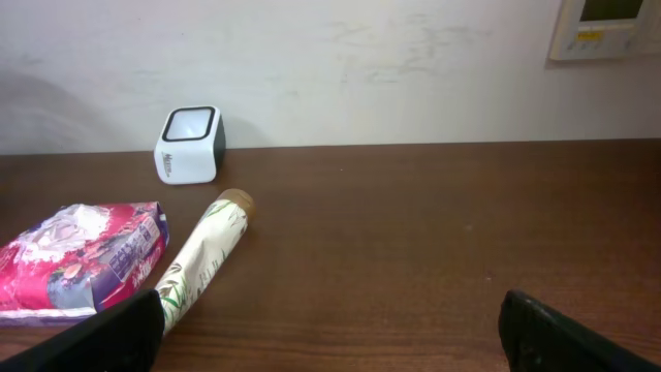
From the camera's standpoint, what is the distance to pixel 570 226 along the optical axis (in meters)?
0.390

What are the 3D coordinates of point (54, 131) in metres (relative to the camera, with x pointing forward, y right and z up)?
(0.642, -0.529, 0.103)

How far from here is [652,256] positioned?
0.342 meters

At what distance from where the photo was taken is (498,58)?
21.46 inches

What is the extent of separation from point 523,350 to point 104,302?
31.3 cm

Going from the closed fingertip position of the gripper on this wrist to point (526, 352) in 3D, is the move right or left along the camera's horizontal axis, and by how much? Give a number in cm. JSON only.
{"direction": "right", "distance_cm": 4.9}

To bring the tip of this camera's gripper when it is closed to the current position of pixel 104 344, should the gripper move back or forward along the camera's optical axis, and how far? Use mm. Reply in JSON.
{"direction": "back", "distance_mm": 23}

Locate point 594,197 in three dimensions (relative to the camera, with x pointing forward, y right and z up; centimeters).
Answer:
(44.0, 35.4, -1.7)

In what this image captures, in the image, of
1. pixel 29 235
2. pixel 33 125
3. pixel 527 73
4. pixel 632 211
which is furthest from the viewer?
pixel 33 125

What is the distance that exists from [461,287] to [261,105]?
17.54 inches

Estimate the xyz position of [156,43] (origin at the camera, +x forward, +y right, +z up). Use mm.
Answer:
(557, -287, 236)

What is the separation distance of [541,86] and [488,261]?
38.4 centimetres

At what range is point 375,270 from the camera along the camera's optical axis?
1.123 feet

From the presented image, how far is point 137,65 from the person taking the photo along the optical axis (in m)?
0.575

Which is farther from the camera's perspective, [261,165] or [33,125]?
[33,125]

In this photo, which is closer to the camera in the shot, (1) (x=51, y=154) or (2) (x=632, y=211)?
(2) (x=632, y=211)

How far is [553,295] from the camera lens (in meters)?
0.305

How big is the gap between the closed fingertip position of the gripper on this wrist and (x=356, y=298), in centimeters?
23.0

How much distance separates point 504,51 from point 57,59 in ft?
2.484

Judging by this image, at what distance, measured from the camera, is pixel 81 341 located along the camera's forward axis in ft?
0.216

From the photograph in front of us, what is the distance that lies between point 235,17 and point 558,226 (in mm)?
544

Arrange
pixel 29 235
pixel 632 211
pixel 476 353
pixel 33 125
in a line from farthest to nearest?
pixel 33 125, pixel 632 211, pixel 29 235, pixel 476 353

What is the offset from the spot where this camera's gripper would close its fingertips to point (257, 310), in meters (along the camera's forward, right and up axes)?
(0.209, -0.063, -0.079)

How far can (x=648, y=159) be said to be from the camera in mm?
532

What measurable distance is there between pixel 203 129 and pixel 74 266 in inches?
11.54

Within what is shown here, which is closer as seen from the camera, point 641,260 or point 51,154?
point 641,260

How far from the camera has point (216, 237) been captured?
1.083ft
